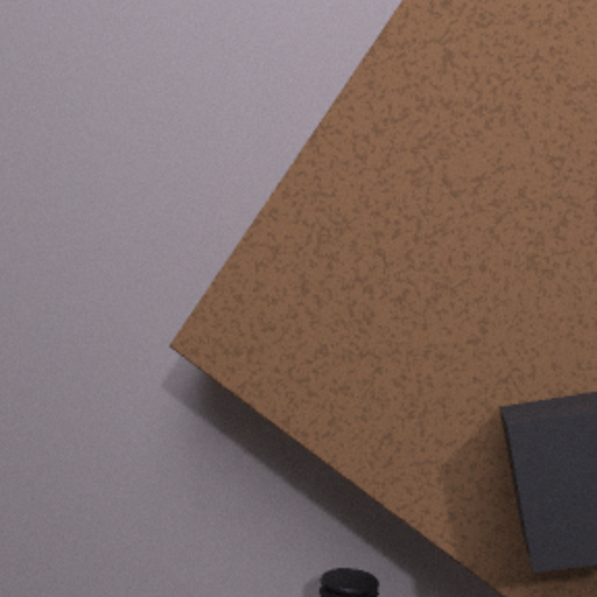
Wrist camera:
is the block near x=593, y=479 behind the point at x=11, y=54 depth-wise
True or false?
false
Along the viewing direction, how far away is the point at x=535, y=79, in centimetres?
about 20.7 cm
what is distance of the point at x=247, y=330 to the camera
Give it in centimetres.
about 22.4 cm
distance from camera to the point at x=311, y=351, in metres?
about 0.220 m
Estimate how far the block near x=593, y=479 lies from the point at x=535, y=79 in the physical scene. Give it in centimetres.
about 11.5 cm
